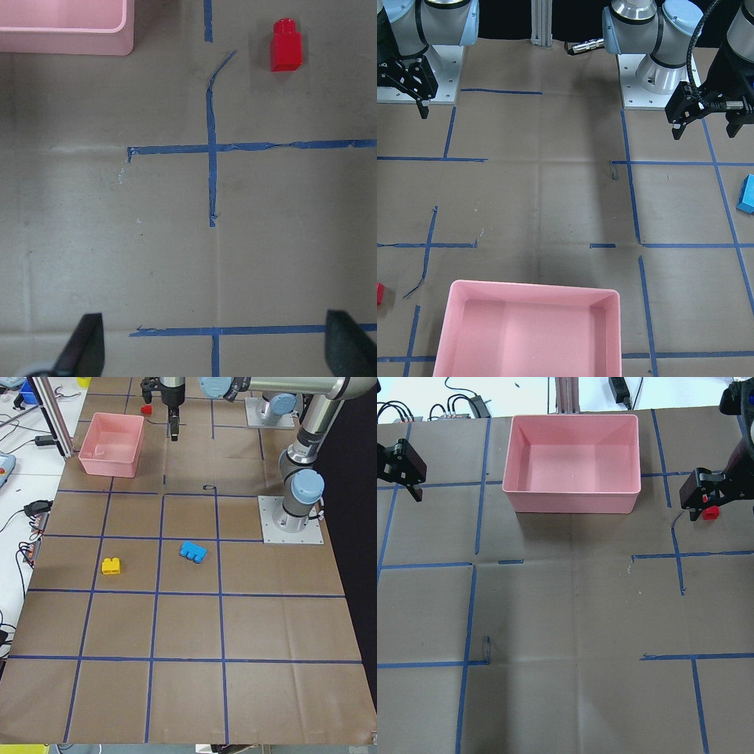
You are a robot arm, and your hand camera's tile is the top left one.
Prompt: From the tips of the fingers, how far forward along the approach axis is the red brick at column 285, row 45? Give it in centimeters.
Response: 29.2

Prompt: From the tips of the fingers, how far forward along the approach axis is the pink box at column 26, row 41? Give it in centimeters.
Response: 26.8

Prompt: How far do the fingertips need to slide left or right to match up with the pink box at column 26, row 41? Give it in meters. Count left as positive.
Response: +0.192

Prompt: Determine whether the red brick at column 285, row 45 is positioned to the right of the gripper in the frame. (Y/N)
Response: Y.

